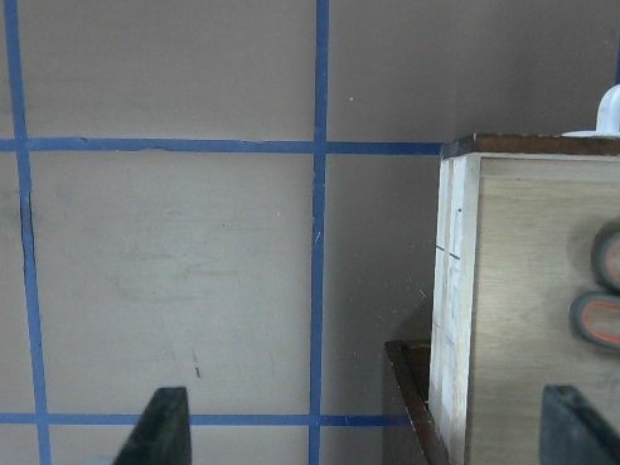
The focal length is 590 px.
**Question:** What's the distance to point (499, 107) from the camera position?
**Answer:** about 47.3 cm

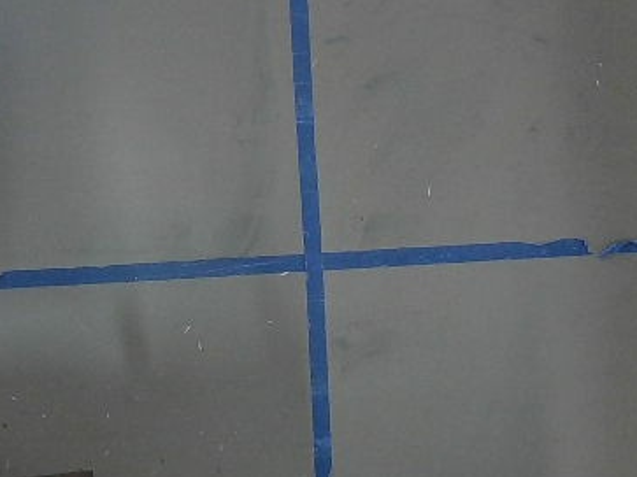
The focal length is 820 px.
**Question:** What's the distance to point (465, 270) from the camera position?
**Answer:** about 45.9 cm

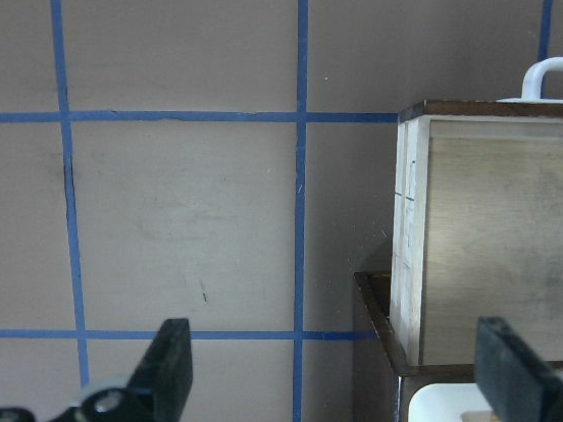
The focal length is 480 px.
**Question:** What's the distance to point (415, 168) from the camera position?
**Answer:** about 32.3 cm

